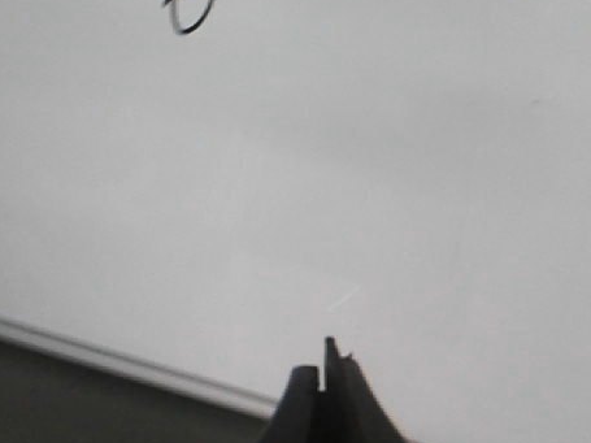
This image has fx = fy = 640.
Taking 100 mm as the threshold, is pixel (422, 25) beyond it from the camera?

Yes.

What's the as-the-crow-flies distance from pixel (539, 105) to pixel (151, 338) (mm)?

315 mm.

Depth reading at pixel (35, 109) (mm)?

435 mm.

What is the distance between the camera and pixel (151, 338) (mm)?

484 mm.

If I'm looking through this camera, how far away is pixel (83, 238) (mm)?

465 mm.

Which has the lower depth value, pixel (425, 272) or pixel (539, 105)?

Pixel (539, 105).

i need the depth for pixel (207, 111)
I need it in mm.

402 mm.

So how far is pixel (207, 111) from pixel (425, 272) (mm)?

170 mm.

